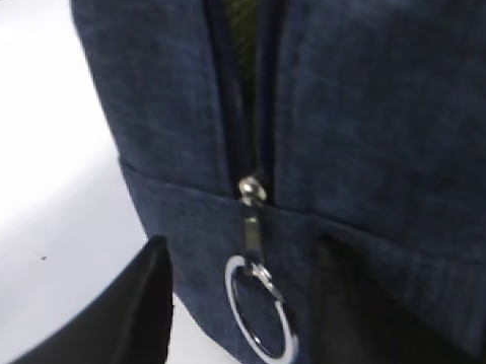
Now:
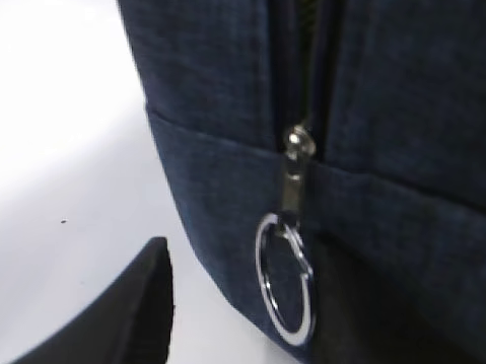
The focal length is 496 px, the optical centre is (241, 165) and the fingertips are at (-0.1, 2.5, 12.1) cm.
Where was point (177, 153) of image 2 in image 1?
[148, 200]
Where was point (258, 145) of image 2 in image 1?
[218, 193]
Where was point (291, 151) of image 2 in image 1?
[246, 198]
